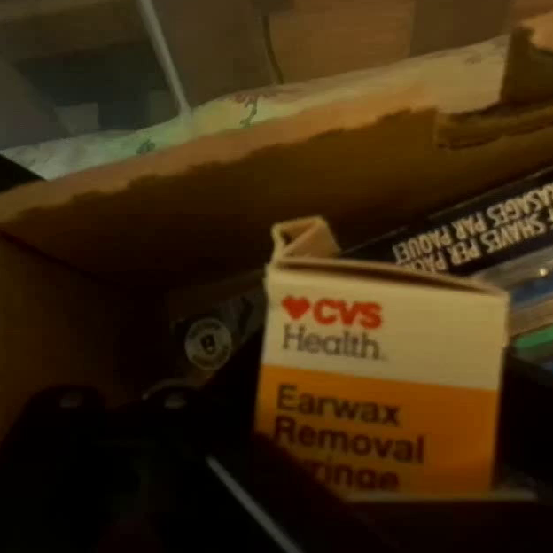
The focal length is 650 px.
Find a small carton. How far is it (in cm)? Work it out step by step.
Pixel: (384, 336)
Edge pixels: (263, 350), (500, 374)
Apparent span = √((500 − 263)² + (374 − 350)²) = 238 px
Real span ≈ 3.8 cm
Depth = focal length × real span ÷ apparent span = 650 × 3.8 ÷ 238 = 10.4 cm
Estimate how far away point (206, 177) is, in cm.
12.6
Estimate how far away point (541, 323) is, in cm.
13.9
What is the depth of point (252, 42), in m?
0.229
